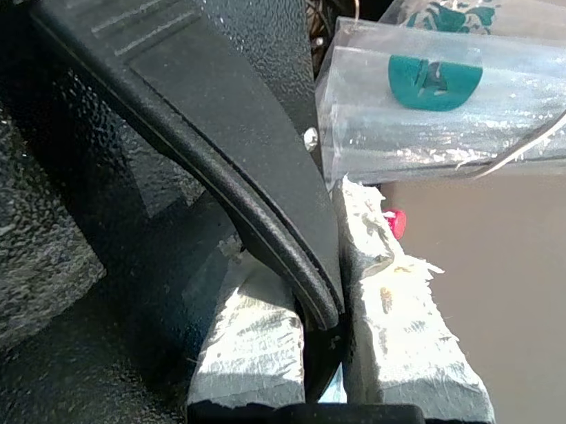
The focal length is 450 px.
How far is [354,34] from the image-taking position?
0.476 m

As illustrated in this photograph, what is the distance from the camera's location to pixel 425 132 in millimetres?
465

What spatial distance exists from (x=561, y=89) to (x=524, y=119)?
0.135 feet

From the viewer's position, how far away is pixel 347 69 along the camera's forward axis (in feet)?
1.548

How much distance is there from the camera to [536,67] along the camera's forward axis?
437 millimetres

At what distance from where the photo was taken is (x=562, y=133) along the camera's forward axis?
0.441 metres

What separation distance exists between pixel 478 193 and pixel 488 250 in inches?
2.98

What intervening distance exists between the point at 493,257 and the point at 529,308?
0.074 meters

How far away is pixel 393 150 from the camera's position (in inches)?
18.76

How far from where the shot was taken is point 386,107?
1.531ft

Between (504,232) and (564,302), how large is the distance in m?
0.105

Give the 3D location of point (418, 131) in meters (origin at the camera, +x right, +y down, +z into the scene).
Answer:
(0.139, -0.084, 0.466)

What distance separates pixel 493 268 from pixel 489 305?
5.0 cm

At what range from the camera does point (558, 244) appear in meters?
0.522

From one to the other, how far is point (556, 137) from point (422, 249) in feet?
0.783

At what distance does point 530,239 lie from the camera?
54.6 centimetres

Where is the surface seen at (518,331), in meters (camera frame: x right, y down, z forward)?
(0.290, 0.149, 0.554)

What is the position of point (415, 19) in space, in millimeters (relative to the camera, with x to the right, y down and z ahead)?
(174, -257, 597)
